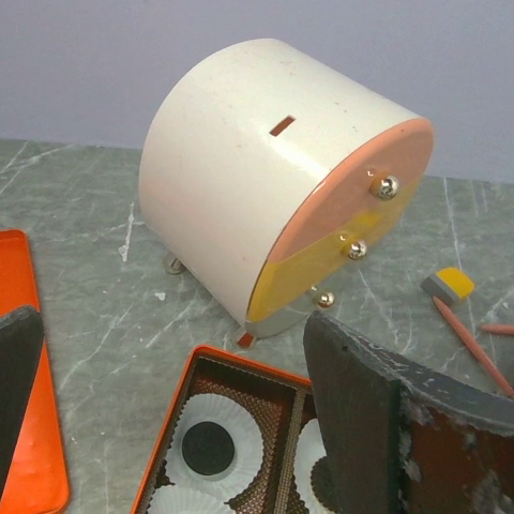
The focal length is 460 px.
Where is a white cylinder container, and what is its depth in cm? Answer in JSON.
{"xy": [284, 155], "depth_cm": 34.1}
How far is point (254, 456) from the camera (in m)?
0.409
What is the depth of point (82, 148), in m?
0.691
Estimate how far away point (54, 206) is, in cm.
60.5
